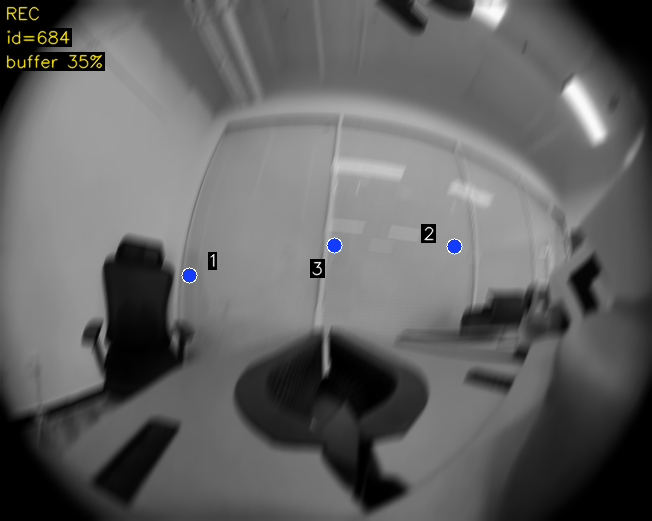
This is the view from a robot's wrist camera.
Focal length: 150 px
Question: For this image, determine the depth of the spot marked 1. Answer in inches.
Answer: approx. 35.9 inches

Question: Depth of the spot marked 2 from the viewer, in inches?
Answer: approx. 34.1 inches

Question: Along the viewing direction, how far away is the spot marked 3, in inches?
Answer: approx. 35.1 inches

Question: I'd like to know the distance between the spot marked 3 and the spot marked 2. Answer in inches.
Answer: approx. 32.8 inches

